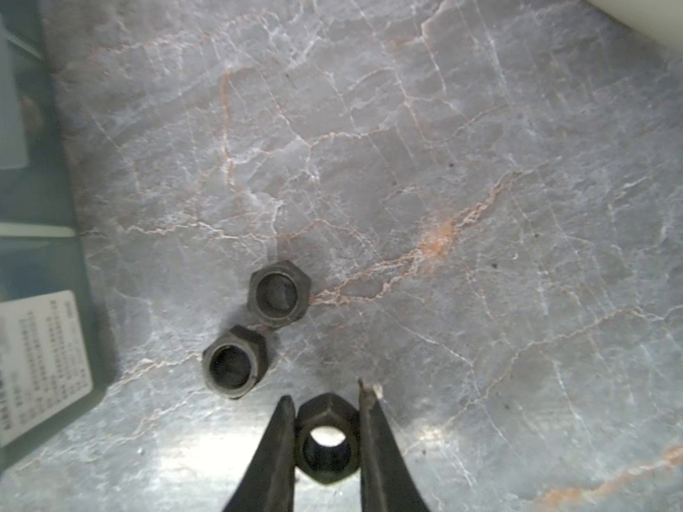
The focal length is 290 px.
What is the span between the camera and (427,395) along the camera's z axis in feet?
0.369

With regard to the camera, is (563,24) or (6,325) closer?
(6,325)

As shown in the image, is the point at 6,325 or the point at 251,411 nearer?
the point at 6,325

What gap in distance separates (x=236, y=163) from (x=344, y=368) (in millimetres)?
85

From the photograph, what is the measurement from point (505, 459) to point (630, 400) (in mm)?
49

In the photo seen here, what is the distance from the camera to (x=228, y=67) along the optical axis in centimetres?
10.8

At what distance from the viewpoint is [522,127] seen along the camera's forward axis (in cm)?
10.8

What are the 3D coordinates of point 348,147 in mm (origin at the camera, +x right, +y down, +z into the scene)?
(3, -39, 109)

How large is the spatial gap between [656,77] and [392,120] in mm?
94

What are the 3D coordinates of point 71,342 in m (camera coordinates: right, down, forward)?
(-0.093, 0.028, 0.095)

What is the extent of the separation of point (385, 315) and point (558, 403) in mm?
69

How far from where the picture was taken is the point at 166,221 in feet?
0.363

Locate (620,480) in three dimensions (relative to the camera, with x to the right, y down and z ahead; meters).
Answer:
(0.100, 0.076, 0.113)

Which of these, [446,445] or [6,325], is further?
[446,445]

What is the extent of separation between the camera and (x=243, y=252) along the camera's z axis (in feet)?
0.364

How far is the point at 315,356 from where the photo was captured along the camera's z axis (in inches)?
4.42

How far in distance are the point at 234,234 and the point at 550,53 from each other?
0.133m

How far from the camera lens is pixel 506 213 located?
11.0cm

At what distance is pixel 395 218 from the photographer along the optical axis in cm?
11.0

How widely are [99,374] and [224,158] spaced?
91mm

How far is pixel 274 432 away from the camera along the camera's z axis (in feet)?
0.245
